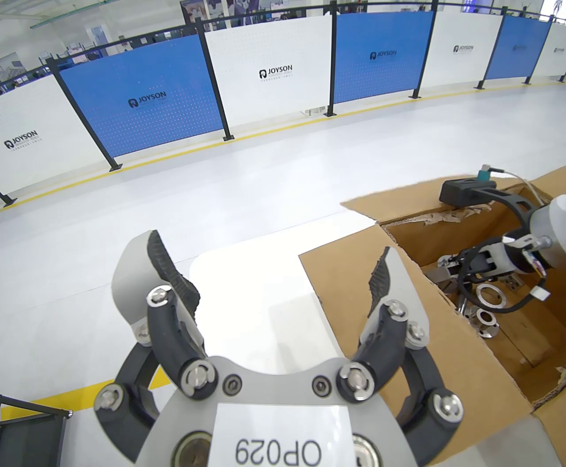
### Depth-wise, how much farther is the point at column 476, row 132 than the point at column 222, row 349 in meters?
Approximately 1.82 metres.

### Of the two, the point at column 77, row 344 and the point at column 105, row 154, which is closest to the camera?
Closer: the point at column 77, row 344

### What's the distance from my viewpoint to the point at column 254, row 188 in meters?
I'd say 1.82 metres.

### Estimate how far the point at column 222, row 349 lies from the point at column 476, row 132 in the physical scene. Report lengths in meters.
Roughly 3.24 metres in a straight line.

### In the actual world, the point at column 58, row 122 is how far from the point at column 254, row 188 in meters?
~2.22 metres

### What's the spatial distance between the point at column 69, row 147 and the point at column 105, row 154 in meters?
I'd say 0.37 metres.

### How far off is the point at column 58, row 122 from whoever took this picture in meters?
Looks like 2.01 metres.

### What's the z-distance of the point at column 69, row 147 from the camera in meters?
Somewhere near 2.19 metres.

